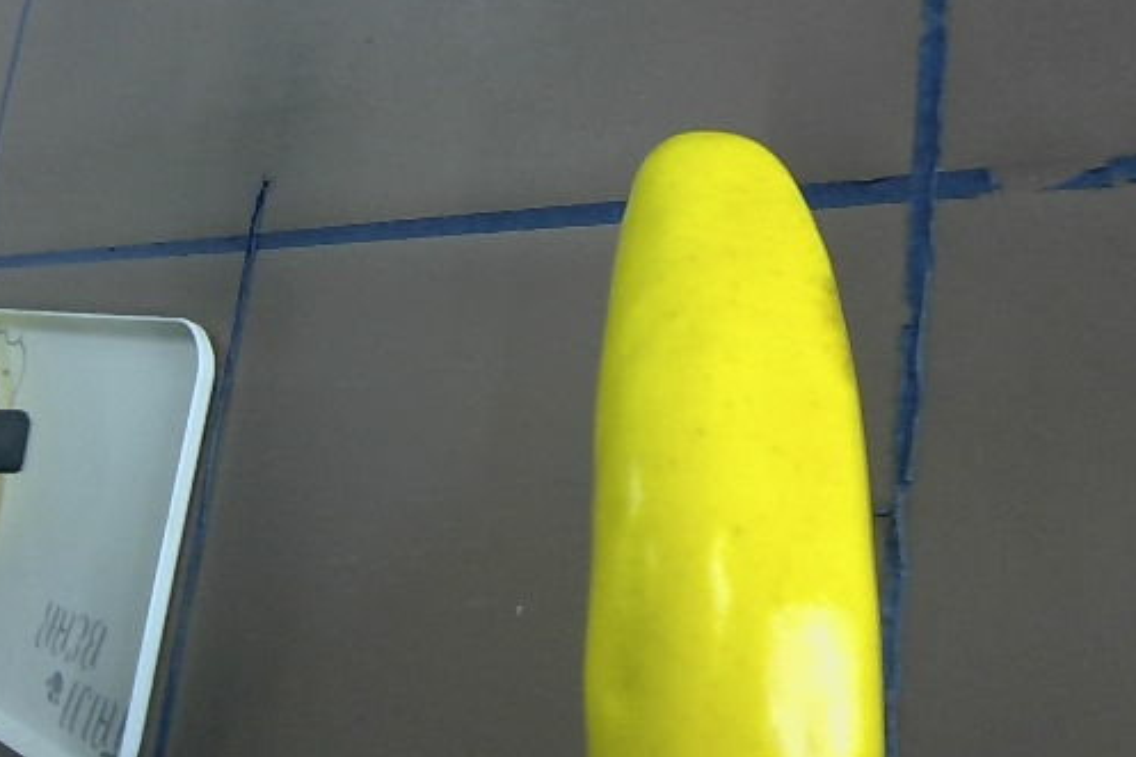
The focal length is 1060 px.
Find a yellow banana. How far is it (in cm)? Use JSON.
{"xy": [732, 616], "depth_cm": 12.1}
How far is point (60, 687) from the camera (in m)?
0.64
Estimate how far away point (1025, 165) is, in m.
0.35
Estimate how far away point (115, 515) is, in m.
0.64
